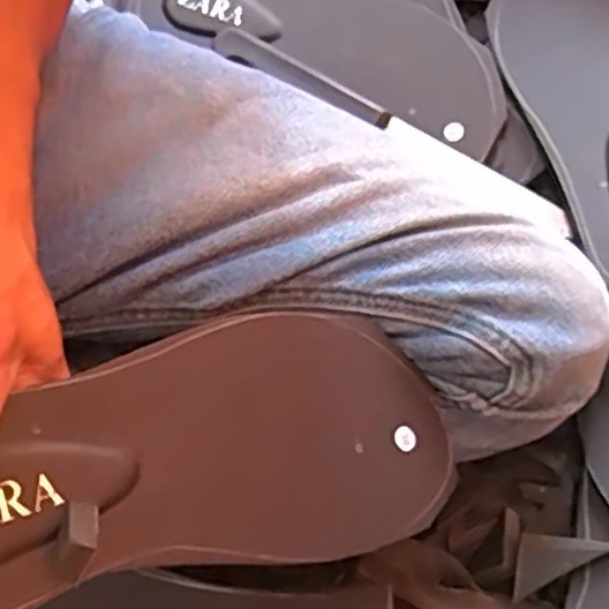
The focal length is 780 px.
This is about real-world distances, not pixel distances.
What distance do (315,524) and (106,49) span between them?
0.834 feet

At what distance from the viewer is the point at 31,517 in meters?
0.251

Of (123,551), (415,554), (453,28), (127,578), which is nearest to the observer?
(123,551)

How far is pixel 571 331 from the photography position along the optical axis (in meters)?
0.350

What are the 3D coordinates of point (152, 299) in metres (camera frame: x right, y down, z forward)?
(-0.071, -0.002, 0.360)

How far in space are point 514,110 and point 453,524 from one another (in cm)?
23.8

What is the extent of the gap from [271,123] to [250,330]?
0.119 meters

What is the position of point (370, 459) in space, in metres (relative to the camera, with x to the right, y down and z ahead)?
(0.028, 0.066, 0.332)

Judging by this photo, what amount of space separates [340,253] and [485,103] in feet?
0.561

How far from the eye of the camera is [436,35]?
1.578ft

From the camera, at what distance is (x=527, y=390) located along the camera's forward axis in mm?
352

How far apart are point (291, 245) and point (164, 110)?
9.4cm

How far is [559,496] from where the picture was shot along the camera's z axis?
0.414 m

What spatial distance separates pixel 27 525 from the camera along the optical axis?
24.9cm

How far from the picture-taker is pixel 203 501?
0.936 ft

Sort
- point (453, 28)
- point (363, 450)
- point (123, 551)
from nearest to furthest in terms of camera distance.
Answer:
1. point (123, 551)
2. point (363, 450)
3. point (453, 28)

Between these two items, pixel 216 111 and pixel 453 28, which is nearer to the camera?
pixel 216 111

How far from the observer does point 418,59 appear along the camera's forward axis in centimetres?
47.9

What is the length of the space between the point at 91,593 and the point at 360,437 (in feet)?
0.500

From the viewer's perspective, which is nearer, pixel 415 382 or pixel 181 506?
pixel 181 506

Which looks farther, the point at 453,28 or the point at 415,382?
the point at 453,28

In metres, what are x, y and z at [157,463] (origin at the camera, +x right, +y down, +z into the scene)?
(-0.054, 0.058, 0.281)

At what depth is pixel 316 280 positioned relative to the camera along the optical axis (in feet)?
1.167
